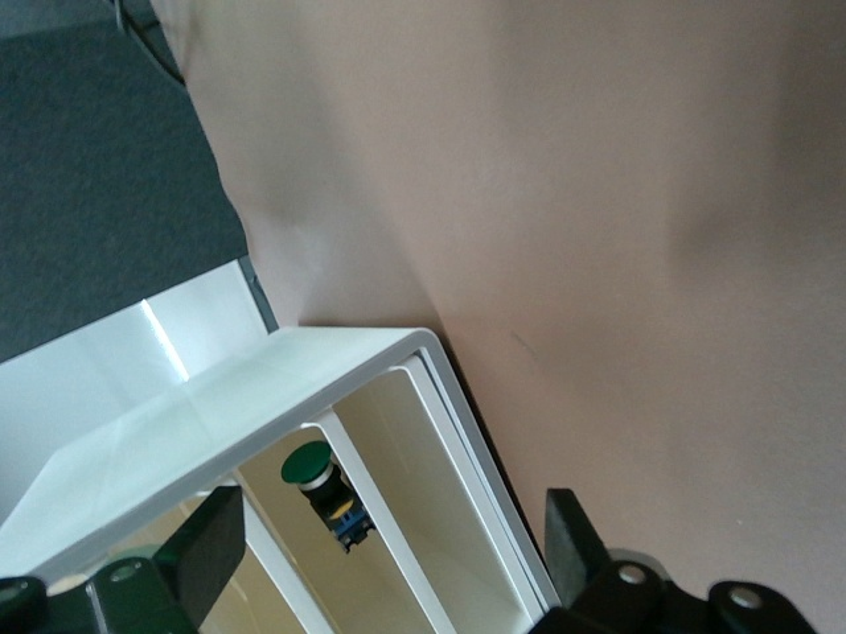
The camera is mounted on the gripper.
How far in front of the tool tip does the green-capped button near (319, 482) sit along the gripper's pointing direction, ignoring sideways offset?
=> ~0.184 m
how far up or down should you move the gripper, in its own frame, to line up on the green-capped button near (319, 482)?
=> 0.065 m down
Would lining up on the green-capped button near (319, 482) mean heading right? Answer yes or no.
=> No
